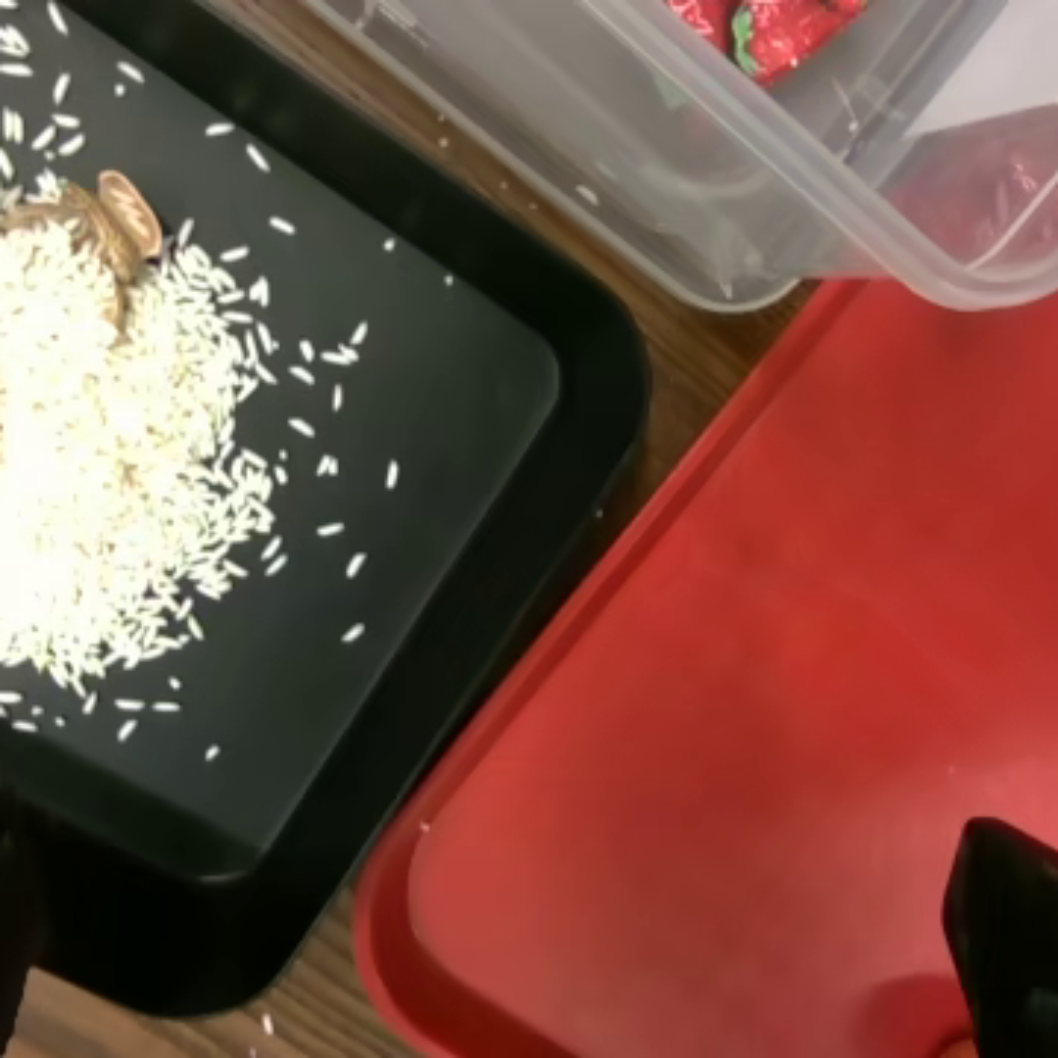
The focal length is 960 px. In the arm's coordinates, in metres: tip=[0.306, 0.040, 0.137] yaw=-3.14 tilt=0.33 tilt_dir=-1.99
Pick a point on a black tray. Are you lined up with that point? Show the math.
Black tray: pixel (207, 850)
Spot straight below the gripper: (408, 575)
Gap right in the image ~ -0.052 m
Gap up in the image ~ -0.073 m
Image right, in the arm's axes = (cos(yaw), sin(yaw)) = (cos(-3.14), sin(-3.14)) = (-1.000, -0.002)
Image up, in the arm's axes = (-sin(yaw), cos(yaw)) = (0.002, -1.000)
Move = gap right * image right + gap up * image up = -0.052 * (-1.000, -0.002) + (-0.073) * (0.002, -1.000) = (0.052, 0.073) m
Target = tip + move = (0.306, 0.040) + (0.052, 0.073) = (0.358, 0.113) m
Length of the move = sqrt(0.052**2 + 0.073**2) = 0.090 m
Lined up (within 0.02 m)? 0.090 >= 0.02, so no
